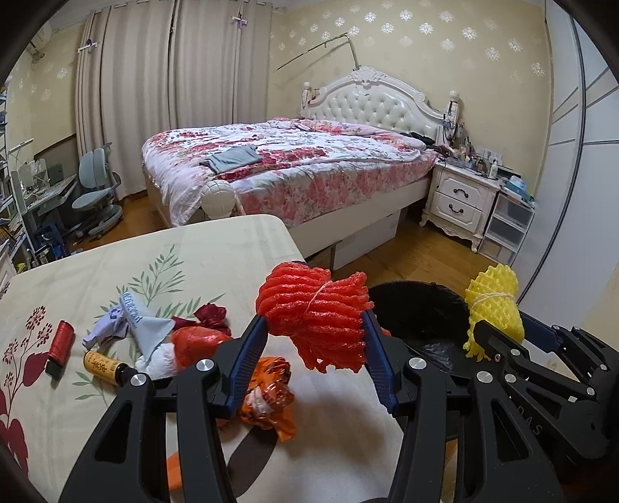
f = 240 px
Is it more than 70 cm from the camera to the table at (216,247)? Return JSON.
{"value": false}
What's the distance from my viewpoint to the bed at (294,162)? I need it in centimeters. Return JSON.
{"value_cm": 77.5}
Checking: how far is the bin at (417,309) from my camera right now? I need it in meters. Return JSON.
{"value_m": 0.396}
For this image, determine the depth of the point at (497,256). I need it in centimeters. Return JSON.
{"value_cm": 141.2}
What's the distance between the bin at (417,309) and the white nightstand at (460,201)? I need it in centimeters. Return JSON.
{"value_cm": 148.8}
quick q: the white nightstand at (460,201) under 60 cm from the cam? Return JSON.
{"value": false}
